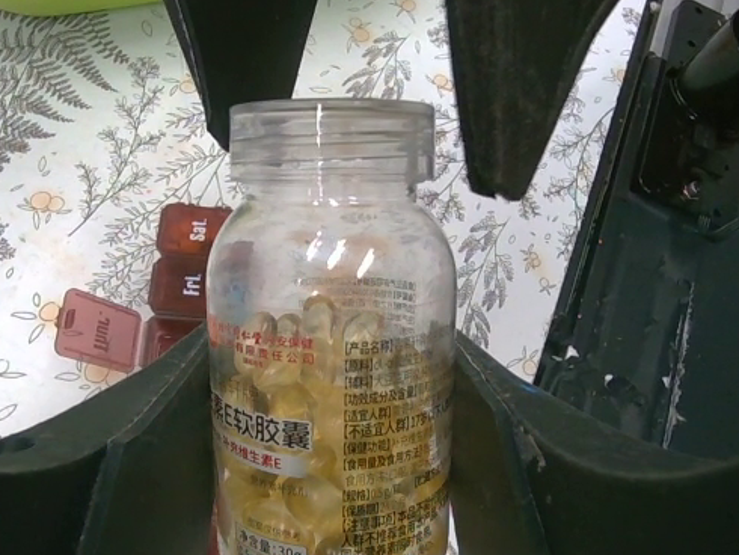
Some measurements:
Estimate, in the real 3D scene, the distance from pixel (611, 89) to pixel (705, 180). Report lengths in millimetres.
87 mm
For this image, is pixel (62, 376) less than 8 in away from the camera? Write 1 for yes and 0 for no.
0
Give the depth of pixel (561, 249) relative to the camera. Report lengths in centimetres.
35.2 cm
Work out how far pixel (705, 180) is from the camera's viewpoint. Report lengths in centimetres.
39.3 cm
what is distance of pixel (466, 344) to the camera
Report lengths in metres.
0.127 m
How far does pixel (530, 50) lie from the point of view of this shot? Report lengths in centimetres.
7.8 cm
